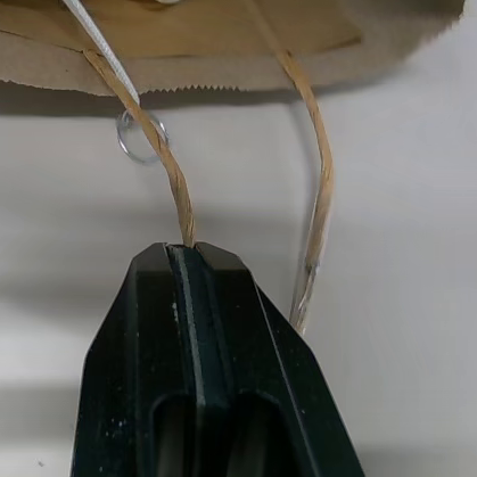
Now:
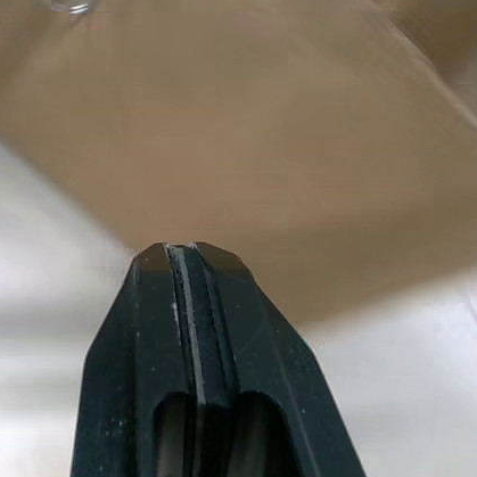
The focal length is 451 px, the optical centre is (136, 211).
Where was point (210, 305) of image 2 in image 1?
on the gripper
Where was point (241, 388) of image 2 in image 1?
on the gripper
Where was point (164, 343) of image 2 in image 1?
on the gripper
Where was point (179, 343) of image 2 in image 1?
on the gripper
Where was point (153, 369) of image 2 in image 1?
on the gripper
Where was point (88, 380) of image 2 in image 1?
on the gripper
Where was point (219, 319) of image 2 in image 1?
on the gripper
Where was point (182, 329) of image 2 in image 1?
on the gripper
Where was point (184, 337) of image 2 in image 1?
on the gripper
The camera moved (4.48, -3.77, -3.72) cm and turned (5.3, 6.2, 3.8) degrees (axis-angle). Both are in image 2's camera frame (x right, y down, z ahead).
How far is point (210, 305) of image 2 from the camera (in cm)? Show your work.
Same point in image 1: it moves with the camera, so can't triangulate
Estimated depth ≈ 7.0 cm
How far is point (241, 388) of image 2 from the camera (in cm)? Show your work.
Same point in image 1: it moves with the camera, so can't triangulate
Estimated depth ≈ 5.6 cm
